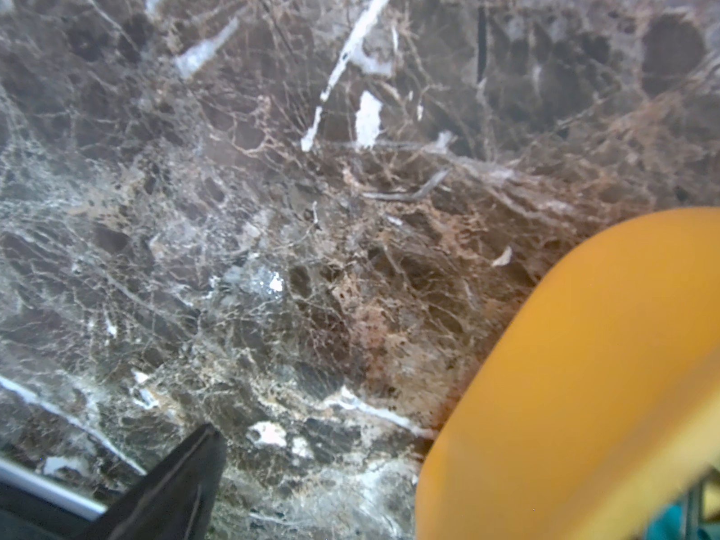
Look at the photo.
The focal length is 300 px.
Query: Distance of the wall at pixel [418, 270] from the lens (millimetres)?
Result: 100 mm
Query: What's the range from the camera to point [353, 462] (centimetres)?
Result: 12.3 cm
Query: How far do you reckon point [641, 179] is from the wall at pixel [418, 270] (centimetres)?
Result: 6.8 cm
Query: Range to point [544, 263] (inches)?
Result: 3.8 in
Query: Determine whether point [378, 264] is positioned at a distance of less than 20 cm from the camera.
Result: yes
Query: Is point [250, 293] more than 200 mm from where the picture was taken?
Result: no
